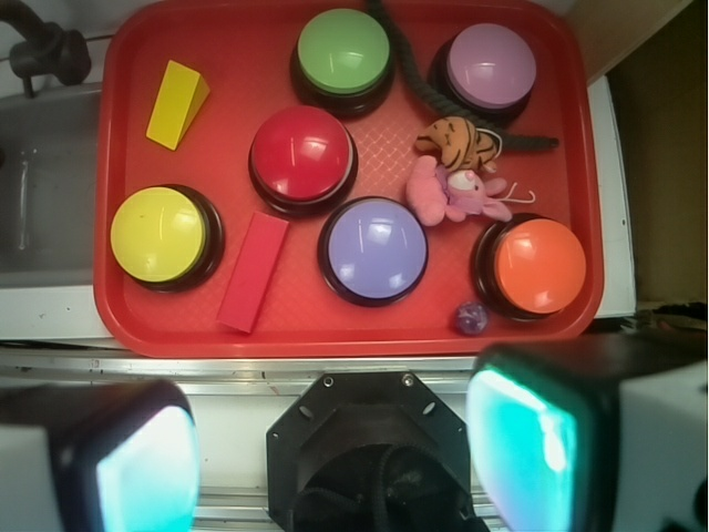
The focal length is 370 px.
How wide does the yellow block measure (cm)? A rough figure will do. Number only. 3
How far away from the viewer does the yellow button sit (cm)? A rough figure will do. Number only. 27
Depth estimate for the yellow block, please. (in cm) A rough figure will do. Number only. 29
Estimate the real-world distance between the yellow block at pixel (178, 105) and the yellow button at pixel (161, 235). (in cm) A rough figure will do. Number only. 11
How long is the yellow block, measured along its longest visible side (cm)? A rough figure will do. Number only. 7
